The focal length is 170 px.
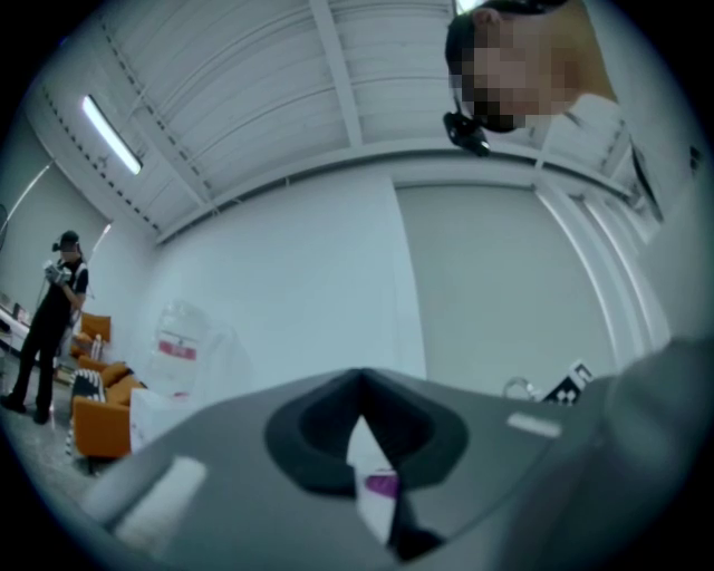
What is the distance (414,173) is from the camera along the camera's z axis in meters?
1.26

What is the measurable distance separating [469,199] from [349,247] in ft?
3.59

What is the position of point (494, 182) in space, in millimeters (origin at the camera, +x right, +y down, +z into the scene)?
(1293, -987, 1192)

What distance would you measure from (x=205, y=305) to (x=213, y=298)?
88 millimetres

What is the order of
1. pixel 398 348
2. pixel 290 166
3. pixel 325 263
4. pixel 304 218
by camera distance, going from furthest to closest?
pixel 290 166, pixel 304 218, pixel 325 263, pixel 398 348

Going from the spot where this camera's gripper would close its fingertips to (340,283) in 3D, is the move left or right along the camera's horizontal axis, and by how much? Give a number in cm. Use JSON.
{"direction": "left", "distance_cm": 9.3}

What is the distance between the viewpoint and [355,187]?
1.17m

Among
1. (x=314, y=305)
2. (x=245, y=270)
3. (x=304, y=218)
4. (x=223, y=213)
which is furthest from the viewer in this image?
(x=223, y=213)

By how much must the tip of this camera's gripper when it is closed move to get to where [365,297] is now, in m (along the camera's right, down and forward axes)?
(0.019, -0.002, 0.611)

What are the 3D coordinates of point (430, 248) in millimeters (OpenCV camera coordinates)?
(436, -230, 975)

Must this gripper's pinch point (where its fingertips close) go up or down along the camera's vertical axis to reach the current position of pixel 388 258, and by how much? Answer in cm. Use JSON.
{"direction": "up", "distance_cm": 18.5}

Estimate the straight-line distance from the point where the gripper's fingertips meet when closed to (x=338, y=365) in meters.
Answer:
0.56

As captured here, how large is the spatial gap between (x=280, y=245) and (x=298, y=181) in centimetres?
89.9

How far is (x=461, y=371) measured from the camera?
0.63m

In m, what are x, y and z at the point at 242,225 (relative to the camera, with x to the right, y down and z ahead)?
(-1.038, -0.533, 1.278)

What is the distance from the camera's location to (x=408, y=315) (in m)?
0.65

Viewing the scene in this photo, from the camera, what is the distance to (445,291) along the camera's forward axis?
32.59 inches

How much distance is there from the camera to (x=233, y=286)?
0.94 m

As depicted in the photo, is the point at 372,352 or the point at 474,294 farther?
the point at 474,294

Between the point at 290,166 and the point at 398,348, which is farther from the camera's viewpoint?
the point at 290,166

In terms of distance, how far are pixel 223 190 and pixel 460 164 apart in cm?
254.3

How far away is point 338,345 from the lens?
0.64m

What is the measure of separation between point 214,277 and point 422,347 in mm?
1427

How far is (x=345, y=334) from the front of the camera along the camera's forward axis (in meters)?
0.66

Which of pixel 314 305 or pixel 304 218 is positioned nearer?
pixel 314 305

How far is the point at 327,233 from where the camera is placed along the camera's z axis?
96.7cm

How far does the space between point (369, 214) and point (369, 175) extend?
1.722 ft
